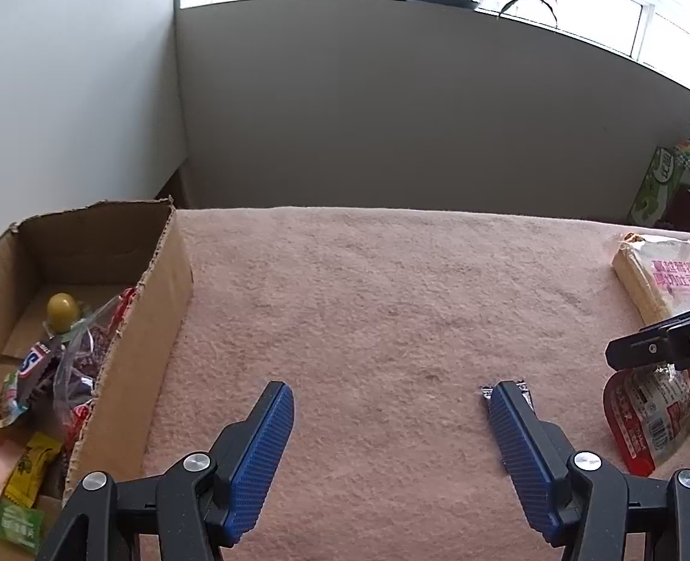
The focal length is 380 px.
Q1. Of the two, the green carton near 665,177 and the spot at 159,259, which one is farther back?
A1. Farther: the green carton near 665,177

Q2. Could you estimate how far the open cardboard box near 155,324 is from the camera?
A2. Somewhere near 17.7 centimetres.

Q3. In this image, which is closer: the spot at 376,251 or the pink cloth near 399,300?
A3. The pink cloth near 399,300, by the look of it.

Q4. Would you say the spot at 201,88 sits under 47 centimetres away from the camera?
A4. no

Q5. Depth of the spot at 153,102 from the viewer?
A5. Close to 54.1 centimetres.

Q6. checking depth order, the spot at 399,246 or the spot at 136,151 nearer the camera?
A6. Should be the spot at 399,246.

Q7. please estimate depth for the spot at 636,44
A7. Looks like 103.8 centimetres.

